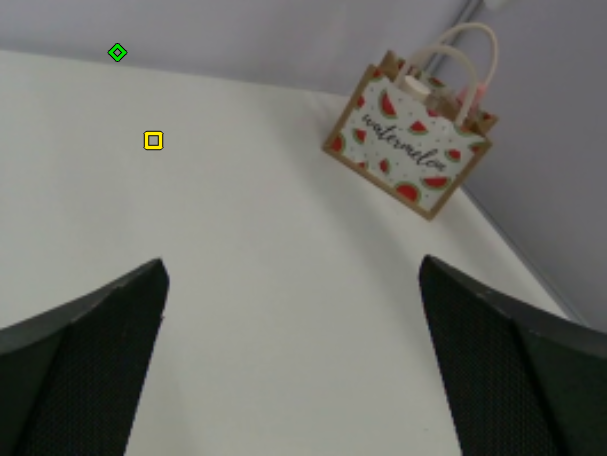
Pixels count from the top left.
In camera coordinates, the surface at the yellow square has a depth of 558 millimetres.
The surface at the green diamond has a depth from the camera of 661 millimetres.
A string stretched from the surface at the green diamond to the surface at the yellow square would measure 214 millimetres.
